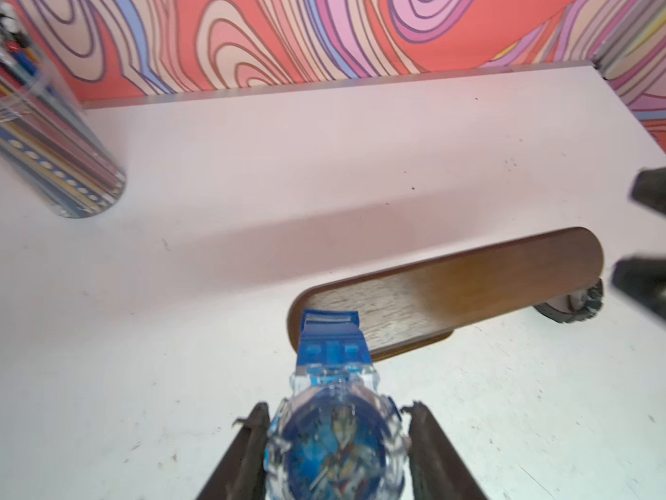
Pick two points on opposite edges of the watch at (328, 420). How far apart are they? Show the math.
Physical span: about 3.3 cm
Edges: (273, 419), (402, 423)
Apparent span = sqrt((402 - 273)^2 + (423 - 419)^2) = 129 px
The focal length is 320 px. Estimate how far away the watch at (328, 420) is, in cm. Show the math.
Distance = focal length * physical span / apparent span = 320 * 3.3 / 129 = 8.2 cm
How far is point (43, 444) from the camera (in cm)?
27.2
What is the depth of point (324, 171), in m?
0.44
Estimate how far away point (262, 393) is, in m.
0.31
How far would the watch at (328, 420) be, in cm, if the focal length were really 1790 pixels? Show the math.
Distance = focal length * physical span / apparent span = 1790 * 3.3 / 129 = 45.8 cm
